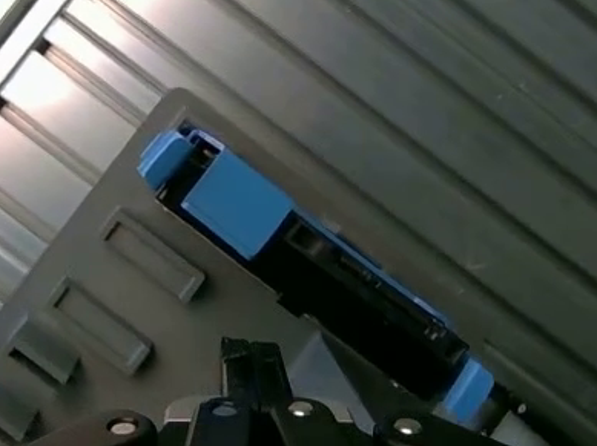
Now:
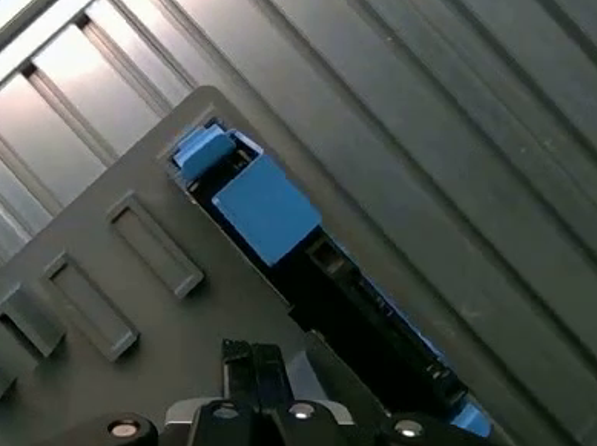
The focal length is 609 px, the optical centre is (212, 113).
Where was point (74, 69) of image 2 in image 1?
[43, 95]
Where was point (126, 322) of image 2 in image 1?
[137, 335]
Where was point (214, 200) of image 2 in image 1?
[183, 204]
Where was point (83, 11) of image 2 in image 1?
[42, 36]
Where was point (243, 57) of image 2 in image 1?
[208, 54]
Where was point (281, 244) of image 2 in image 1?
[257, 236]
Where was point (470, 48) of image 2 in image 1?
[430, 5]
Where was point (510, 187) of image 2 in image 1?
[493, 135]
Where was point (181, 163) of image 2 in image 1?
[144, 173]
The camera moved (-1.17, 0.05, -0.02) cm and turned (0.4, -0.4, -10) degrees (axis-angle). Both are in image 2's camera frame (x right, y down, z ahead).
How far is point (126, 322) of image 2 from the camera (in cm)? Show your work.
In image 1: (137, 335)
Lens distortion: small
Corrected for the turn = (137, 335) rotated by (-0.4, 0.4, 10) degrees = (103, 324)
Shift in x = 103 - 126 = -23 px
Pixels from centre = 103 - 212 = -109 px
Depth = (focal length * move right - pixels from centre * move ahead) / shift = (609 * (-1.17) - (-109) * (-0.02)) / (-23) = (-712.53 - 2.18) / (-23) = -714.71 / (-23) = 31.1 cm
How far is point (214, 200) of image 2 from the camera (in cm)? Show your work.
In image 1: (183, 204)
Lens distortion: small
Corrected for the turn = (183, 204) rotated by (-0.4, 0.4, 10) degrees = (171, 202)
Shift in x = 171 - 214 = -43 px
Pixels from centre = 171 - 212 = -41 px
Depth = (focal length * move right - pixels from centre * move ahead) / shift = (609 * (-1.17) - (-41) * (-0.02)) / (-43) = (-712.53 - 0.82) / (-43) = -713.35 / (-43) = 16.6 cm
